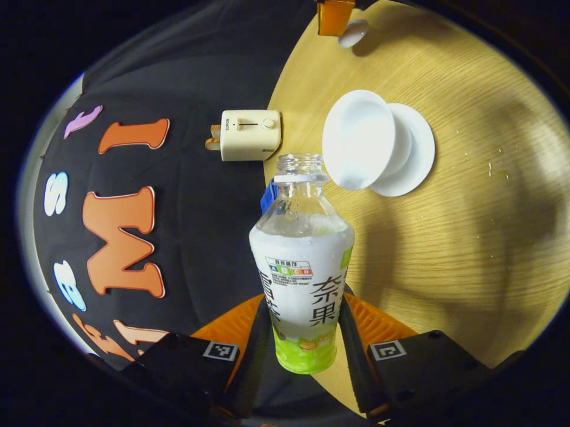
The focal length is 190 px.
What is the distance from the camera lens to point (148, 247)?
1.455ft

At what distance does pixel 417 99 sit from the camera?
0.103 meters

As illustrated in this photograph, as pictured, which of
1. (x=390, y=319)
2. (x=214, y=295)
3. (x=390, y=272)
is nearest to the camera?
(x=390, y=319)

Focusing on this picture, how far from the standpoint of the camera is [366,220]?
21.0cm

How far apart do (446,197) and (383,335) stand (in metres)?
0.122

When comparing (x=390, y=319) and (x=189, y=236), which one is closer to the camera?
(x=390, y=319)

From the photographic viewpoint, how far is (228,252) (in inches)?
20.80

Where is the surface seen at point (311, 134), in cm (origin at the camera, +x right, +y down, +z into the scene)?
(3.9, -14.2, 27.5)

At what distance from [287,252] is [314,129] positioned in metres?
0.246

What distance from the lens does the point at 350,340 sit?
0.257 feet

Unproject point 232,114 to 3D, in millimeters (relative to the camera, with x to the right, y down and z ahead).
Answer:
(-132, -270, 390)

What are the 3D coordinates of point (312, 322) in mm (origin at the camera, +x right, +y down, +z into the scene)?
(15, 76, 98)

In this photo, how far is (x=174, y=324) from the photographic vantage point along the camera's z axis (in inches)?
15.86

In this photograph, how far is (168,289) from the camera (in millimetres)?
433

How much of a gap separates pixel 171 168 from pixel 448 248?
0.674 metres

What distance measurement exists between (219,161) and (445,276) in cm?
64.0

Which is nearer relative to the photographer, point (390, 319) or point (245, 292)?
point (390, 319)

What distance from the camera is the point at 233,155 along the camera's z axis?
1.567 feet

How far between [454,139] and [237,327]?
0.684ft

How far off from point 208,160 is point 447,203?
624mm

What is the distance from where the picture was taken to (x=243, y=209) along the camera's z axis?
0.574 meters

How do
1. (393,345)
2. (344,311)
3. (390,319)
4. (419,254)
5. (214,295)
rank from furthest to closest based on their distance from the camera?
(214,295) > (419,254) > (344,311) > (390,319) > (393,345)

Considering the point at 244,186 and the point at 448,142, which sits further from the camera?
the point at 244,186
